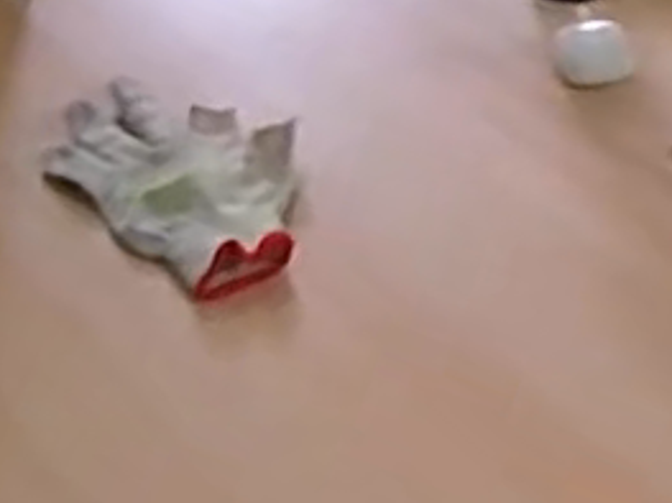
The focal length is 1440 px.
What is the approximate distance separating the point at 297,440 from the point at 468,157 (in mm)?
233

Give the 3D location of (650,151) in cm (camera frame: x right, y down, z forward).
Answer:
(20.0, -6.3, 90.9)

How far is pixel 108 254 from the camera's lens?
86.0 cm

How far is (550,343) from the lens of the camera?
818 millimetres

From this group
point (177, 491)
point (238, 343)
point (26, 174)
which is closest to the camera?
point (177, 491)

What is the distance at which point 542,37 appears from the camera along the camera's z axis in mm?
995

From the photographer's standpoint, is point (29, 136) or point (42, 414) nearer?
point (42, 414)

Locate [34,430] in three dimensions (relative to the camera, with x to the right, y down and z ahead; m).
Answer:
(-0.157, 0.094, 0.764)

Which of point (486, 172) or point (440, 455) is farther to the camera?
point (486, 172)

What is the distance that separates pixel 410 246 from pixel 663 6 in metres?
0.294

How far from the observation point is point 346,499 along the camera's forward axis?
2.478 feet

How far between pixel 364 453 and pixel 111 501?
0.135 meters

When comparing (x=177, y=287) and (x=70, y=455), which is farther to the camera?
(x=177, y=287)

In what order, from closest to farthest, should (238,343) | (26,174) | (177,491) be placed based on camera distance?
(177,491) → (238,343) → (26,174)

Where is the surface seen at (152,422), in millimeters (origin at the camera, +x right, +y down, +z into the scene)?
(-98, 91, 773)

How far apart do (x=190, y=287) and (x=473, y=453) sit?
195mm

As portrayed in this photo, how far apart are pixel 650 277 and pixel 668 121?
0.430 ft

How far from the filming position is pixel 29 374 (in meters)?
0.788

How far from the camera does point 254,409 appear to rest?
788 millimetres

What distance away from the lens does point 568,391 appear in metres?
0.796

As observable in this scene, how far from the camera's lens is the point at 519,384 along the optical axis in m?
0.802

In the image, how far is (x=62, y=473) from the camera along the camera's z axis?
2.452 feet

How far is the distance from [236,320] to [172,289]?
1.71 inches
